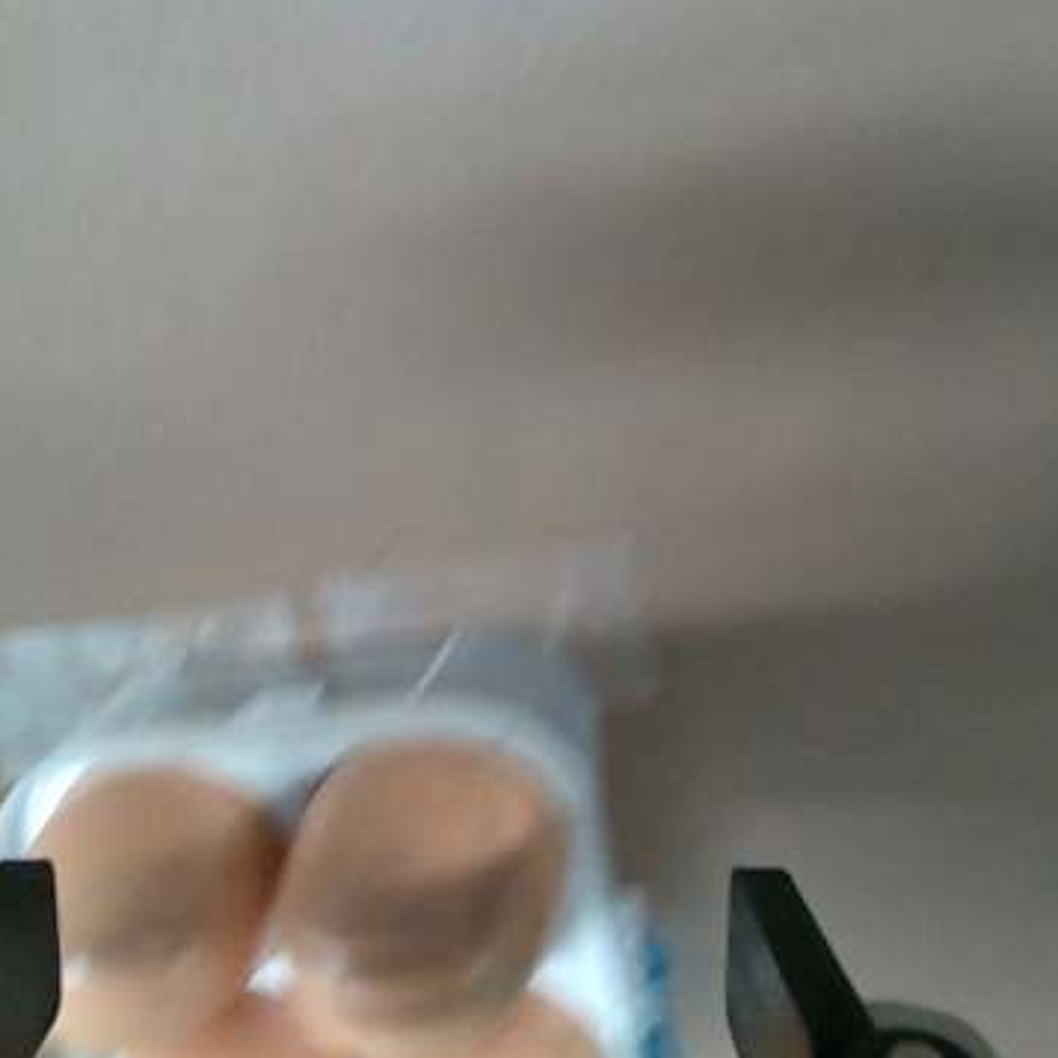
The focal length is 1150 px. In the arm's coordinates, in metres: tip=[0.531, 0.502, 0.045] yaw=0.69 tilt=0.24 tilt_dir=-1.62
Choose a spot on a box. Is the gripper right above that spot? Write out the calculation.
Box: pixel (327, 742)
Where the gripper would land: (402, 893)
Gap right in the picture ≈ -0.014 m
Gap up in the picture ≈ 0.014 m
Picture right, in the arm's axes = (cos(yaw), sin(yaw)) = (cos(0.69), sin(0.69)) = (0.771, 0.637)
Picture up, in the arm's axes = (-sin(yaw), cos(yaw)) = (-0.637, 0.771)
Move = gap right × picture right + gap up × picture up = -0.014 × (0.771, 0.637) + 0.014 × (-0.637, 0.771) = (-0.020, 0.002) m
Target = tip + move = (0.531, 0.502) + (-0.020, 0.002) = (0.511, 0.504) m
Length of the move = √((-0.020)² + 0.002²) = 0.02010 m
Lined up (within 0.02 m)? 0.02010 ≥ 0.02, so no
